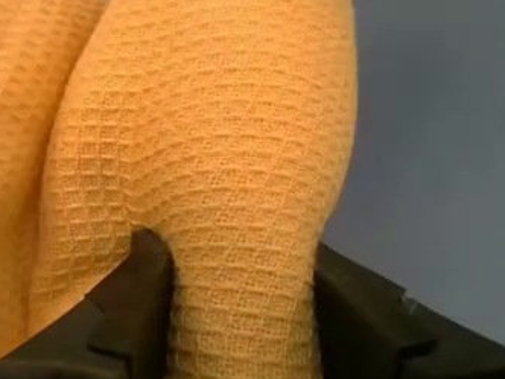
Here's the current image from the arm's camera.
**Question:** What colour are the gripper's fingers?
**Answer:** The gripper's fingers are black.

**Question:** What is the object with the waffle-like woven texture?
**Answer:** It looks like a cloth, such as a waffle-weave towel.

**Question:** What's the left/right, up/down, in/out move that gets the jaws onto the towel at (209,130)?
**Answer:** Left 5 mm, up 34 mm, back 10 mm.

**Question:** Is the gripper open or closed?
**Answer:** The gripper's jaws are apart, with fabric between them.

